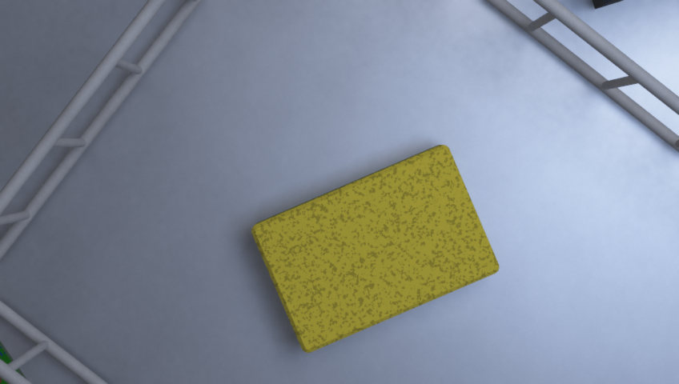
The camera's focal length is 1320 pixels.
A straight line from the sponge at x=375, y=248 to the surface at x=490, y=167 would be 7.9 cm long.
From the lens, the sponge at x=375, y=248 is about 68.9 cm away.
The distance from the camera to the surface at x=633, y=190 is 71.3 cm.
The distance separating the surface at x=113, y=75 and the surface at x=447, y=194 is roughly 19.0 cm.
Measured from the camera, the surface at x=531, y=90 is 71.1 cm away.
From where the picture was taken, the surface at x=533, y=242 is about 71.4 cm away.
